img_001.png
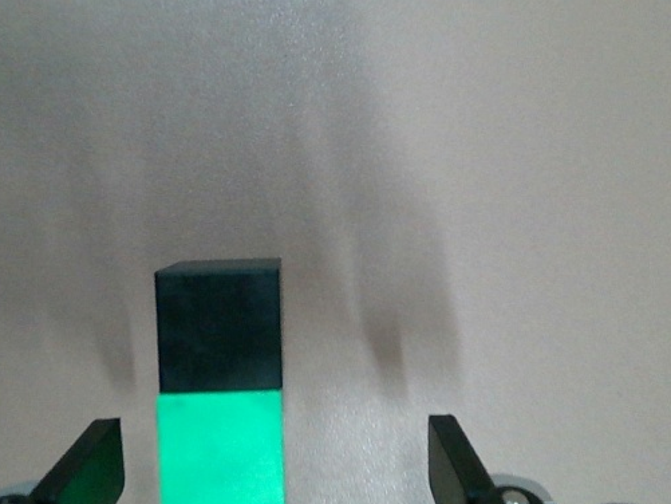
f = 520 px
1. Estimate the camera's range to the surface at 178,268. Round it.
0.15 m, roughly.
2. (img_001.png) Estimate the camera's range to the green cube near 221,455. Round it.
Roughly 0.14 m.
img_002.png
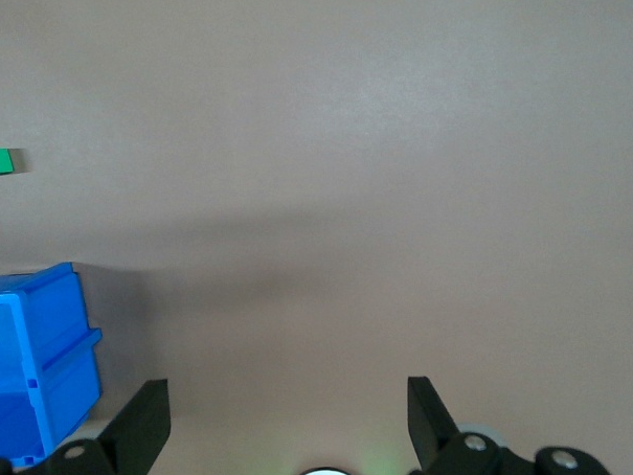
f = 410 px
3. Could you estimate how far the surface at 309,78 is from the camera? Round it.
Estimated at 0.57 m.
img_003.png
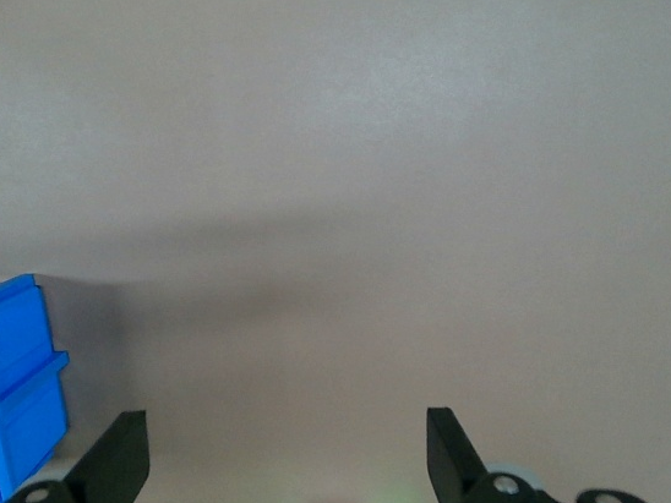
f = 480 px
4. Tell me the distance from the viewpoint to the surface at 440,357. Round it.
Close to 0.65 m.
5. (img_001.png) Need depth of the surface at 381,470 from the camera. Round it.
Its depth is about 0.18 m.
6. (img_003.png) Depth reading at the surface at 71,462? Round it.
I'd estimate 0.69 m.
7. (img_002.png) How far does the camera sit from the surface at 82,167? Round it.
It's roughly 0.61 m from the lens.
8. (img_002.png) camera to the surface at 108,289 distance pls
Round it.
0.65 m, roughly.
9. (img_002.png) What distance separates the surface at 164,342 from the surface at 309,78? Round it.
0.47 m or so.
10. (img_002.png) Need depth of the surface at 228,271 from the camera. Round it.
About 0.63 m.
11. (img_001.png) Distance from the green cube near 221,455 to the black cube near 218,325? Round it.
About 0.03 m.
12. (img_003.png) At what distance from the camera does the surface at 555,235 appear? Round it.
Roughly 0.61 m.
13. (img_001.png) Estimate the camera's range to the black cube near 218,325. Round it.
It's 0.14 m away.
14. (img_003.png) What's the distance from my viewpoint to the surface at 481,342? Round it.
Its depth is about 0.65 m.
